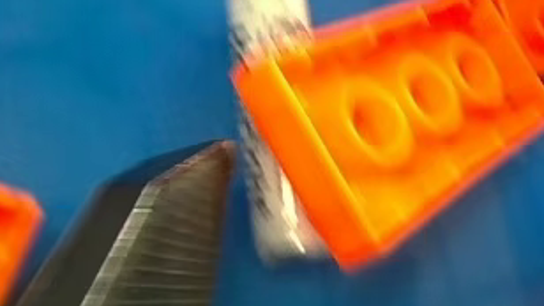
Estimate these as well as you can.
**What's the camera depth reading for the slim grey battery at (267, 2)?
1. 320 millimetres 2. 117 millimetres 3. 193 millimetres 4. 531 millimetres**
2.

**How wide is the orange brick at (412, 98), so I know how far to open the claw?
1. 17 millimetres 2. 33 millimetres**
2.

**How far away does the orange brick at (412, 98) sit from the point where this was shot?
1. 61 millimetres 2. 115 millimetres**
2.

